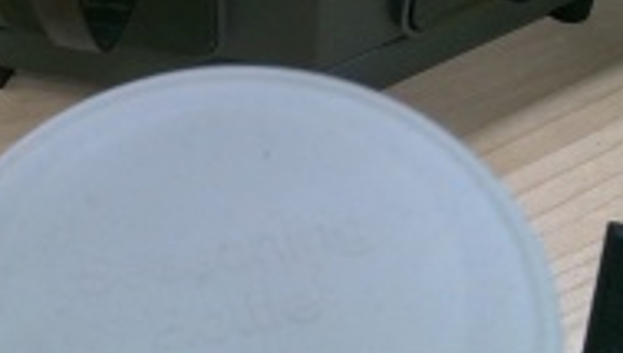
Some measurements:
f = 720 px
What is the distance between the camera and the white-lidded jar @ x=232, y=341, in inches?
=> Around 3.0 inches
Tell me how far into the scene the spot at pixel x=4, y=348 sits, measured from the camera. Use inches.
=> Around 2.6 inches
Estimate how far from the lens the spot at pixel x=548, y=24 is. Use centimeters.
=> Around 29.2 centimeters
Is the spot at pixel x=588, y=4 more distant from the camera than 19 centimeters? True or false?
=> True
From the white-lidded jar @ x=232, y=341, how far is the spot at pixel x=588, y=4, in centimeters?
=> Around 25.9 centimeters
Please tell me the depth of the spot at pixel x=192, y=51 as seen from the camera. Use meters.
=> Around 0.241 meters
